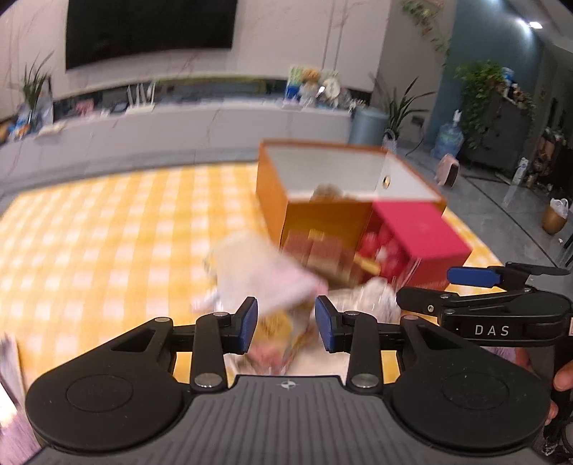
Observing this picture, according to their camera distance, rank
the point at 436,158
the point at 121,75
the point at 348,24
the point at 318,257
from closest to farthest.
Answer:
1. the point at 318,257
2. the point at 121,75
3. the point at 348,24
4. the point at 436,158

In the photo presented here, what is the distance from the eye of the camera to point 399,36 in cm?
161.7

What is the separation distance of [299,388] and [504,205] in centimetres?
270.7

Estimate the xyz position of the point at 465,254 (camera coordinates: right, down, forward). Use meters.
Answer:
(0.234, 0.018, 0.296)

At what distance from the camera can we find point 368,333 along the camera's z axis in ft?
0.28

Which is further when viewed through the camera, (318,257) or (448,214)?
(448,214)

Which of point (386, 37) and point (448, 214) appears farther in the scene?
point (386, 37)

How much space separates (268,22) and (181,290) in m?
1.91

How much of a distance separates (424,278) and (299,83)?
1892mm

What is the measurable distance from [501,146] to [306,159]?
321.8cm

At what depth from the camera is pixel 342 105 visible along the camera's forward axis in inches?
73.92

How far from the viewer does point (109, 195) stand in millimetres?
483

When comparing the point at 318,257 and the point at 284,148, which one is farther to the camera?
the point at 284,148

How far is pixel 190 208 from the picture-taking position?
48.1 cm

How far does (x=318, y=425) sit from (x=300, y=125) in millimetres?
1913

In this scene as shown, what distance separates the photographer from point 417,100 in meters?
2.08

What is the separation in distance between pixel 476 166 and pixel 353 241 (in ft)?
10.40

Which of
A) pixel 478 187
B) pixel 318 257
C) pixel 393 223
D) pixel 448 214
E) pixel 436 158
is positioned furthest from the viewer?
pixel 436 158

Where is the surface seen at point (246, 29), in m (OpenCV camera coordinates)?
(-0.285, -1.455, 1.404)

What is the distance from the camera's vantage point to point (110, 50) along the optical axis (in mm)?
1122

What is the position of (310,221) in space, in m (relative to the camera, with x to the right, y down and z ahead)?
(0.030, -0.025, 0.355)

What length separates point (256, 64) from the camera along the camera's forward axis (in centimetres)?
161.3

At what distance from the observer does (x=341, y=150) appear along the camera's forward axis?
52.7 cm
